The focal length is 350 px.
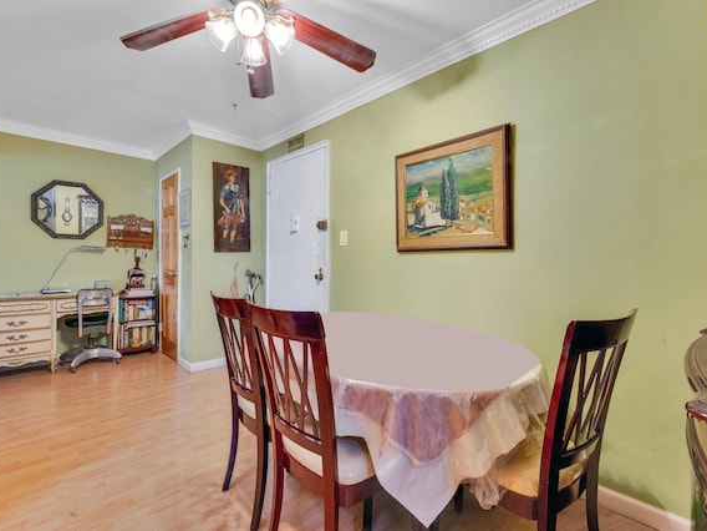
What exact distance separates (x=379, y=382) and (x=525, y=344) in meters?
1.23

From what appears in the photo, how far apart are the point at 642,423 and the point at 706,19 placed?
170cm

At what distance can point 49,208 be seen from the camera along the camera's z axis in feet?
11.9

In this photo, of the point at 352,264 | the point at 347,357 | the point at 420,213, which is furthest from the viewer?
the point at 352,264

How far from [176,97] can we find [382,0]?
6.35ft

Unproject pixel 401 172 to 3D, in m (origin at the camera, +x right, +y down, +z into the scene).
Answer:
(0.34, -0.67, 2.50)

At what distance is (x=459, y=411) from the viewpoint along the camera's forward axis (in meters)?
0.98

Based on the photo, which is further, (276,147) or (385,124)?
(276,147)

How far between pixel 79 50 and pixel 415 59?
7.23 ft

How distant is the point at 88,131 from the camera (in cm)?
356

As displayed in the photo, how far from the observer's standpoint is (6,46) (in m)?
2.13

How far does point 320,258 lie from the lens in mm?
3187

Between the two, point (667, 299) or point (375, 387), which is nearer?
point (375, 387)

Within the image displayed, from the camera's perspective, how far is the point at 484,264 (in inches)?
82.5

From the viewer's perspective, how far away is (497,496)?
40.7 inches

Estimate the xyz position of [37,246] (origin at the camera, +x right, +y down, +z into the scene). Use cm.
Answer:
(-339, -21, 357)

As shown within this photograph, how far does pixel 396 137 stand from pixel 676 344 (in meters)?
1.96

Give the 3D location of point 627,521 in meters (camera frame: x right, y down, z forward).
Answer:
(1.21, 1.13, 1.58)

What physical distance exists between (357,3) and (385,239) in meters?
1.47

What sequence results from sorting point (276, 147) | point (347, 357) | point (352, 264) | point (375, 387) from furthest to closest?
1. point (276, 147)
2. point (352, 264)
3. point (347, 357)
4. point (375, 387)

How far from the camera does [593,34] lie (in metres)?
1.72

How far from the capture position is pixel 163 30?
5.09 ft

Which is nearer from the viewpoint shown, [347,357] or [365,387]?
[365,387]
